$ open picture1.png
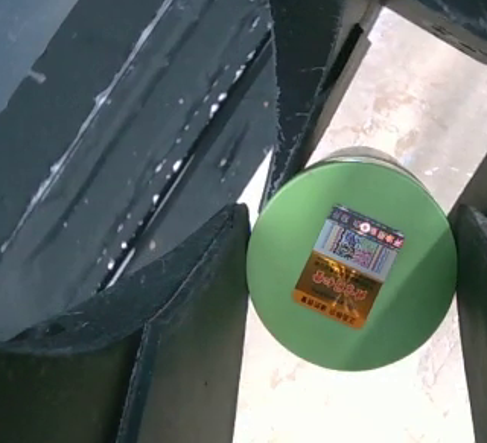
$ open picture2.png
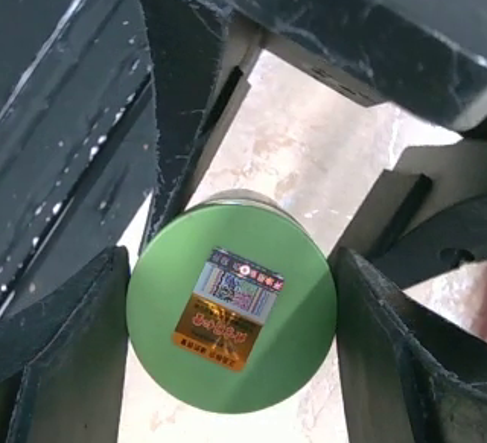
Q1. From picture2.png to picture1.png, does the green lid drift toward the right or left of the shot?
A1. right

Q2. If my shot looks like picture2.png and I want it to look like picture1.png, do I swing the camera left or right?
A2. left

